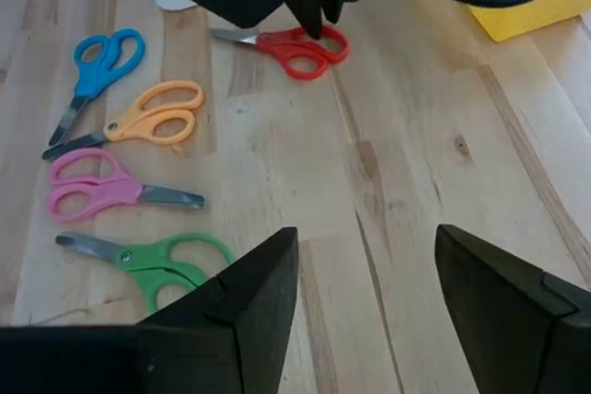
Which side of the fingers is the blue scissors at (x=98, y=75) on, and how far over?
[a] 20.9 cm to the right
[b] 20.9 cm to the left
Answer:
b
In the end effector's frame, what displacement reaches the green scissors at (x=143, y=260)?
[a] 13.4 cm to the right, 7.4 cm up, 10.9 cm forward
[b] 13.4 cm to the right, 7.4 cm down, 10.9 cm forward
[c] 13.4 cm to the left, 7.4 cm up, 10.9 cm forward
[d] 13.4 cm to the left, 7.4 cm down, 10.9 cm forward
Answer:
d
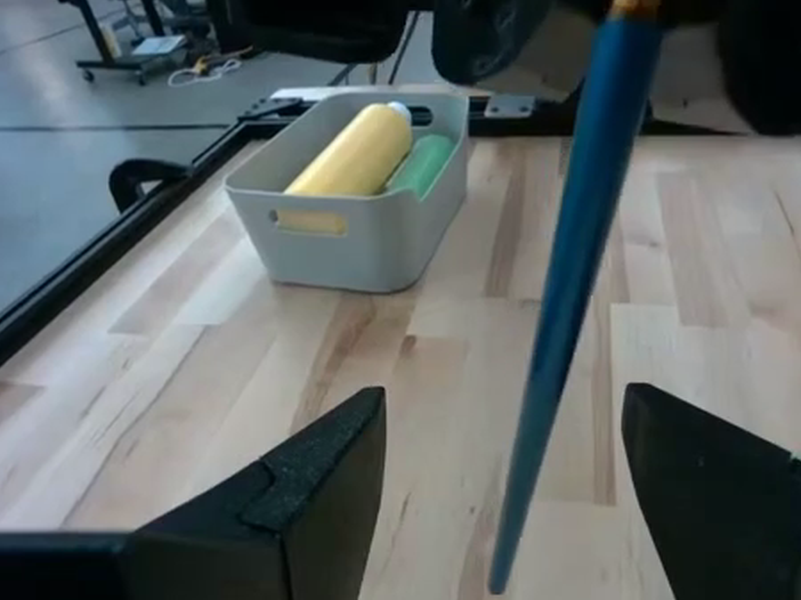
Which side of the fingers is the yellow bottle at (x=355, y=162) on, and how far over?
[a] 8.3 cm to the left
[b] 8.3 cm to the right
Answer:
a
